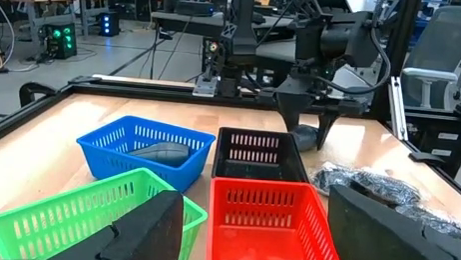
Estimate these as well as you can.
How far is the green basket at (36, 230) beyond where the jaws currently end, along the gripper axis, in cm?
Around 14.7 centimeters to go.
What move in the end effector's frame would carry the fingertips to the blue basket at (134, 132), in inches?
Measured from the fingertips in the gripper's frame, the blue basket at (134, 132) lies 6.0 inches left, 4.2 inches down and 14.9 inches forward.
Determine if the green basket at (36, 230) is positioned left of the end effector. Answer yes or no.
yes
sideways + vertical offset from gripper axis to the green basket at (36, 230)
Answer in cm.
To center the green basket at (36, 230) on the tool axis, the gripper moves 18.1 centimeters left and 12.1 centimeters down.
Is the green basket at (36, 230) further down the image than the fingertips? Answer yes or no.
Yes.
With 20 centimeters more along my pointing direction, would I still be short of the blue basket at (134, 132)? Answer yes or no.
yes
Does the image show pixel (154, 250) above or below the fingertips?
Pixel (154, 250) appears below the fingertips in the image.
